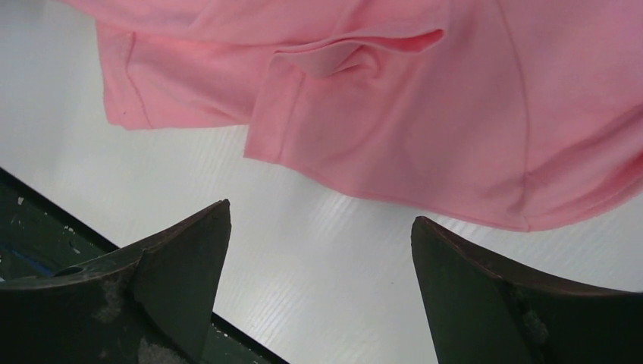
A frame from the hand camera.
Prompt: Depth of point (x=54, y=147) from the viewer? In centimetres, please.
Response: About 27.4 cm from the camera.

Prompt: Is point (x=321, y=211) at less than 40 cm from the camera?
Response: Yes.

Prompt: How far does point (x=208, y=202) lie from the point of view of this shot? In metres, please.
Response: Approximately 0.249 m.

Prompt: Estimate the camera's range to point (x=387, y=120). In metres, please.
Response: Looks like 0.201 m.

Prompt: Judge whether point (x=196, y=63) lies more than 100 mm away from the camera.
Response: Yes.

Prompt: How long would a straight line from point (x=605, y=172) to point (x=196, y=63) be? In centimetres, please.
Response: That's roughly 25.7 cm.

